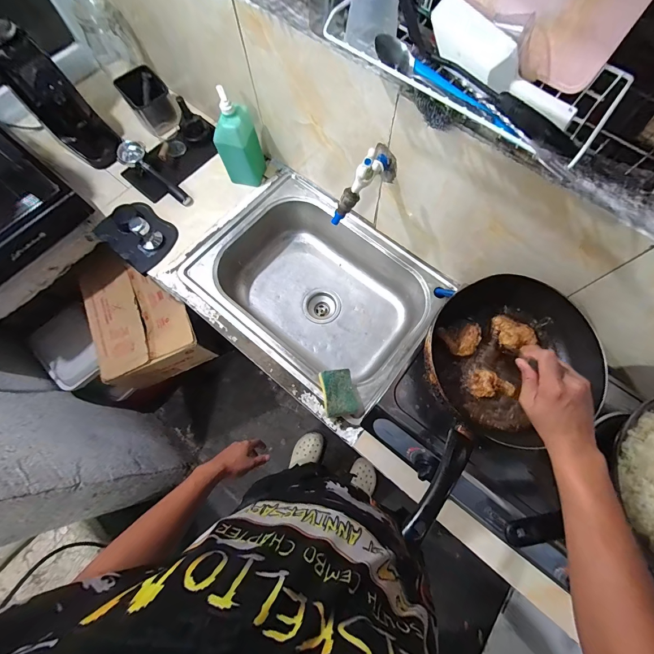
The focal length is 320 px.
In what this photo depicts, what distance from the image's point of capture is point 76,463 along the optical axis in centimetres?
84.5

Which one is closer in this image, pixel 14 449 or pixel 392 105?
pixel 392 105

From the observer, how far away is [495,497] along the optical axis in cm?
55.6

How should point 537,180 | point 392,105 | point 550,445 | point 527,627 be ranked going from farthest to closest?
point 527,627, point 392,105, point 537,180, point 550,445

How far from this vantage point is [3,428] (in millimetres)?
775

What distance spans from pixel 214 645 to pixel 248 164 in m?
0.921

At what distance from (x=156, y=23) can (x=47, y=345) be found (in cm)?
101.3

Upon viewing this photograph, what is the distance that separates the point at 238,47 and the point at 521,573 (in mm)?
1221

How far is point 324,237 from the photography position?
39.06 inches

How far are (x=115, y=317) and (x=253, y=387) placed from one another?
0.637 meters

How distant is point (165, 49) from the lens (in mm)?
935

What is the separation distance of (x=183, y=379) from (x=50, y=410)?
0.590 m

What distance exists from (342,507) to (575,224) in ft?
1.746

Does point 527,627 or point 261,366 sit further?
point 527,627

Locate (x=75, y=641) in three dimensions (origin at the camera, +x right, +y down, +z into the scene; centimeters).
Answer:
(-14.9, 18.8, 19.6)

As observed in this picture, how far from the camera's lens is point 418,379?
605mm

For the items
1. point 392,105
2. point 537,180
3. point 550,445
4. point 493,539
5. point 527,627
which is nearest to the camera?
point 550,445

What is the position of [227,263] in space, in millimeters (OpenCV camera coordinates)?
(-268, -172, 882)

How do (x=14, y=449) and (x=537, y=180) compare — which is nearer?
(x=537, y=180)

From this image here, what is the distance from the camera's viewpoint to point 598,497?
331mm

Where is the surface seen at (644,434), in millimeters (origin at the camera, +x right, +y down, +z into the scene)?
(530, 180, 503)

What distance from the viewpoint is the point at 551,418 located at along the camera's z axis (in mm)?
367

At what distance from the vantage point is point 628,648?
0.266m
